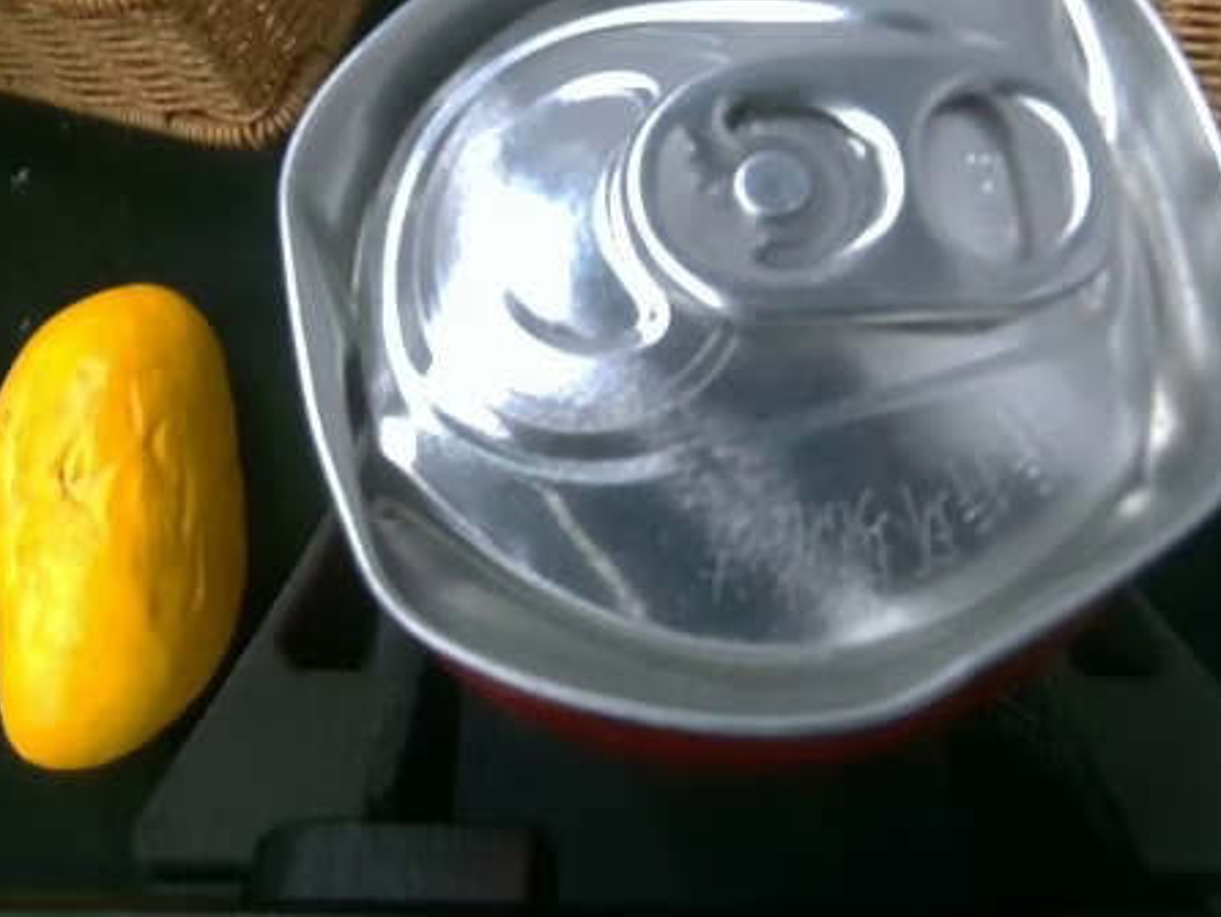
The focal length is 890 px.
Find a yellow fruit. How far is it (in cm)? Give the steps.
Pixel: (110, 483)
Edges: (94, 297), (133, 747)
Span in the image = √((133 - 94)² + (747 - 297)²) = 452 px
True span ≈ 11.0 cm
Distance from the camera = focal length · true span / span in the image = 890 · 11.0 / 452 = 21.7 cm
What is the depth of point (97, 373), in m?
0.21
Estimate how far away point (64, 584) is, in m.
0.20
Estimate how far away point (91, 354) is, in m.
0.21
